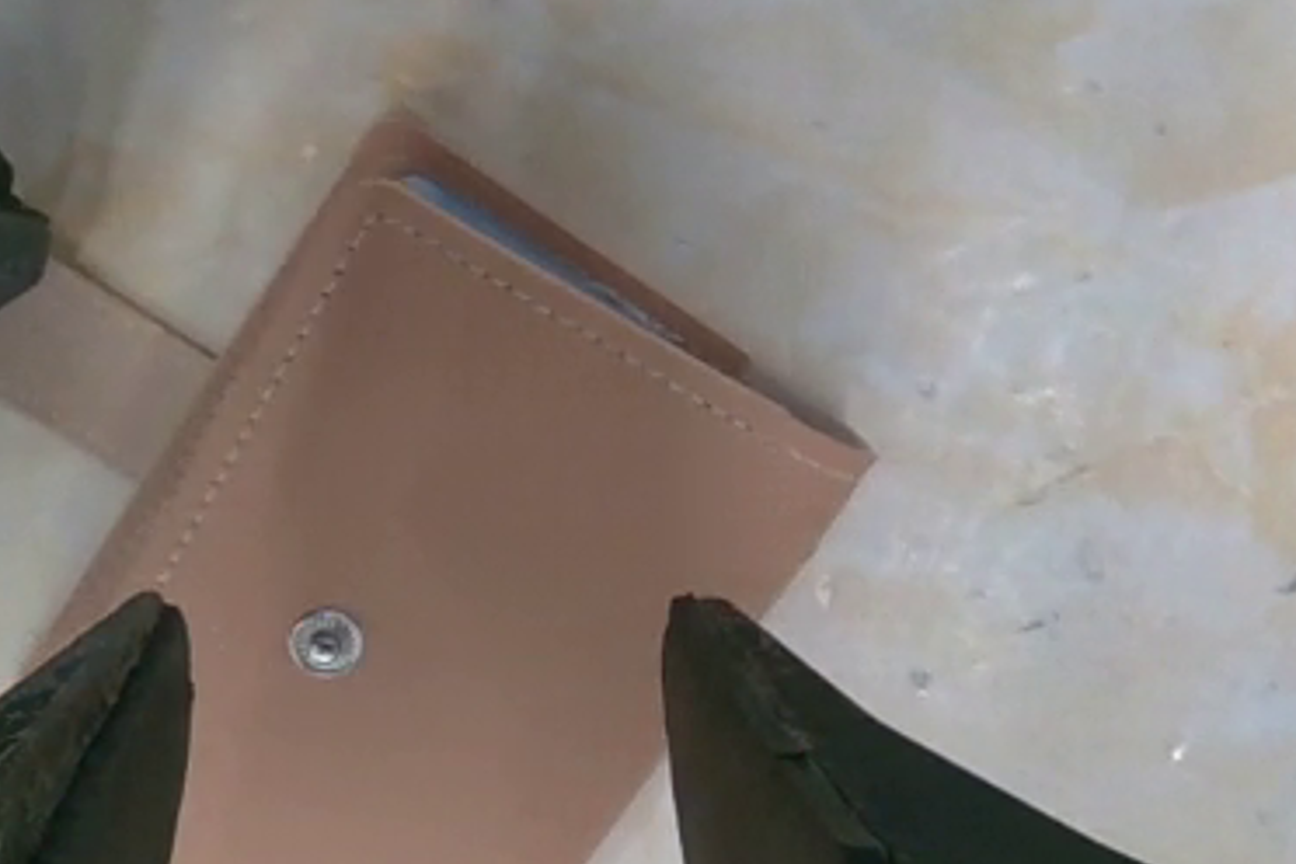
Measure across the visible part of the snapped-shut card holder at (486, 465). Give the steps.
Real size ≈ 7.5 cm
Edges: (165, 456), (640, 786)
Size in the image = √((640 − 165)² + (786 − 456)²) = 578 px
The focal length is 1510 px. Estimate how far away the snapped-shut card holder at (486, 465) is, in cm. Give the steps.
Depth = focal length × real size ÷ size in the image = 1510 × 7.5 ÷ 578 = 19.6 cm
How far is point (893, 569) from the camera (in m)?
0.204
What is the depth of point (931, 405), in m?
0.199
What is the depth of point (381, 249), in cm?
17.3
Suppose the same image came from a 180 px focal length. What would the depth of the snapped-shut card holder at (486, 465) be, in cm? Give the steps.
Depth = focal length × real size ÷ size in the image = 180 × 7.5 ÷ 578 = 2.3 cm
